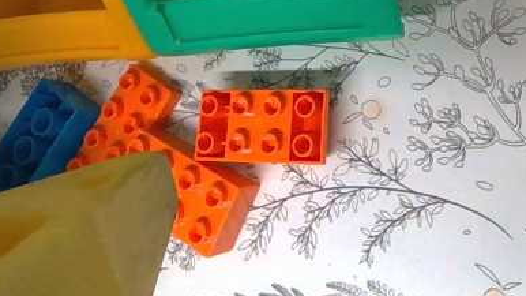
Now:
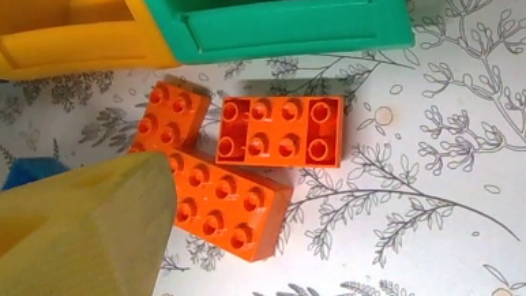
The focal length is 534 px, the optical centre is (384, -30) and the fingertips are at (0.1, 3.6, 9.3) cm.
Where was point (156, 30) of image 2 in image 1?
[129, 20]
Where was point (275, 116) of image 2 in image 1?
[258, 110]
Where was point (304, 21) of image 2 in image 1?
[288, 10]
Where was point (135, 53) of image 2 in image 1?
[108, 44]
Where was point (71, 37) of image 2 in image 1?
[40, 27]
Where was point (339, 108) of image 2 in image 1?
[325, 101]
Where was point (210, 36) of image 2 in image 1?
[188, 26]
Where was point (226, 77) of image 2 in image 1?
[206, 68]
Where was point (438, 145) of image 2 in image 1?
[428, 139]
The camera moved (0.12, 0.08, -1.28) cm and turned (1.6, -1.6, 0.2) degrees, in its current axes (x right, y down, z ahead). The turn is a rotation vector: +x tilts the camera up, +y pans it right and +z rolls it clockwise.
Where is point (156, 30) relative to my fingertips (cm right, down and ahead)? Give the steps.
In image 1: (129, 20)
Lens distortion: small
Corrected for the turn = (129, 20) rotated by (-1.6, 1.6, -0.2) degrees = (147, 35)
Parallax in x = 147 - 156 = -9 px, too small to triangulate
Estimated depth ≈ 25.5 cm
Right of the camera = (x - centre x) * depth / focal length = (156 - 384) * 25.5 / 534 = -10.9 cm
Down from the camera = (y - centre y) * depth / focal length = (30 - (-30)) * 25.5 / 534 = 2.9 cm
From the fingertips = (right, down, depth) - fingertips = (-10.9, 2.9, 25.5) - (0.1, 3.6, 9.3) = (-11.0, -0.7, 16.2) cm
Would closing now pinch that exact spot? no
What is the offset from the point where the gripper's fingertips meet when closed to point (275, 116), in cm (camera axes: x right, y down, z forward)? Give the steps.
In image 1: (258, 110)
Lens distortion: small
Corrected for the turn = (258, 110) rotated by (-1.6, 1.6, -0.2) degrees = (273, 126)
Parallax in y = 126 - 116 = 10 px
Pixels from centre = 126 - (-30) = 156 px
Depth = (focal length * move down - pixels from centre * move ahead) / parallax = (534 * 0.08 - 156 * (-1.28)) / 10 = (42.72 - (-199.68)) / 10 = 242.4 / 10 = 24.2 cm
Right of the camera = (x - centre x) * depth / focal length = (275 - 384) * 24.2 / 534 = -4.9 cm
Down from the camera = (y - centre y) * depth / focal length = (116 - (-30)) * 24.2 / 534 = 6.6 cm
From the fingertips = (right, down, depth) - fingertips = (-4.9, 6.6, 24.2) - (0.1, 3.6, 9.3) = (-5.0, 3.0, 14.9) cm
Would closing now pinch that exact spot? no
